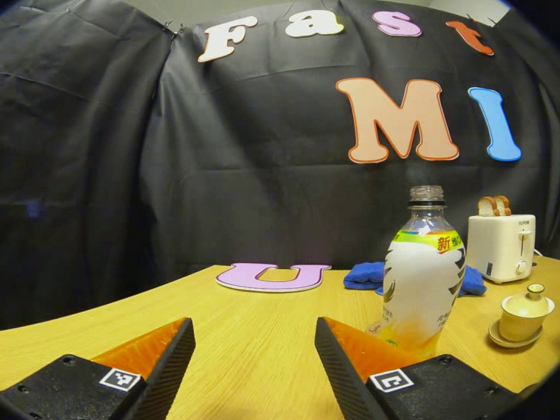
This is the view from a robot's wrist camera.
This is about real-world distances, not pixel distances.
Measured point to point, the spot at pixel (289,113) and the spot at pixel (333,238) are 0.617 m apart.
The spot at pixel (333,69) sits 0.919 m from the camera.
Relative to the camera, the spot at pixel (245,207) sits at a depth of 1.001 m.
